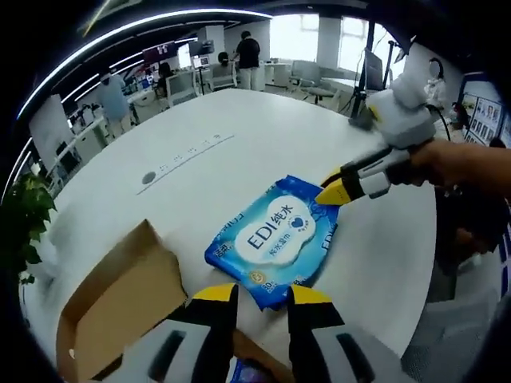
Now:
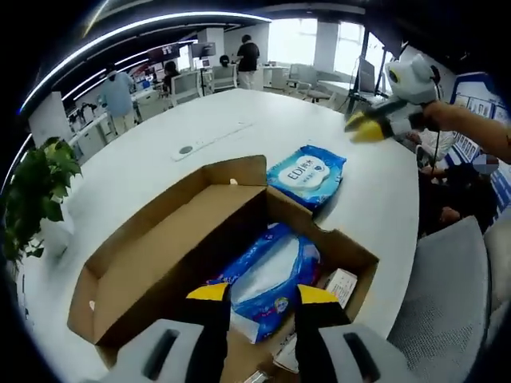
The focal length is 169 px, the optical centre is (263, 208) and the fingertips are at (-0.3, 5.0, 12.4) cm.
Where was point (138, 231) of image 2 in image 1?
[99, 287]
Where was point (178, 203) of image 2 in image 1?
[127, 263]
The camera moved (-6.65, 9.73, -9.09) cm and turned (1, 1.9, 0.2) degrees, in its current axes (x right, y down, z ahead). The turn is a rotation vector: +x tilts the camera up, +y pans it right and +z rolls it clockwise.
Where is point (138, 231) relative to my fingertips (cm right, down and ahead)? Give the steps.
Same point in image 1: (99, 287)
Lens distortion: too large to triangulate
Depth ≈ 22.0 cm
Right of the camera ≈ -20.6 cm
Down from the camera ≈ 3.8 cm
From the fingertips = (right, down, depth) − fingertips = (-20.6, 3.8, 22.0) − (-0.3, 5.0, 12.4) = (-20.3, -1.2, 9.6) cm
If I closed now, would that point be between the fingertips? no
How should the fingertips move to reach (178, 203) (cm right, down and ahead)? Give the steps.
Same point in image 1: (127, 263)
Lens distortion: too large to triangulate
Depth ≈ 26.6 cm
Right of the camera ≈ -14.7 cm
Down from the camera ≈ -1.0 cm
From the fingertips = (right, down, depth) − fingertips = (-14.7, -1.0, 26.6) − (-0.3, 5.0, 12.4) = (-14.4, -6.0, 14.2) cm
If I closed now, would that point be between the fingertips? no
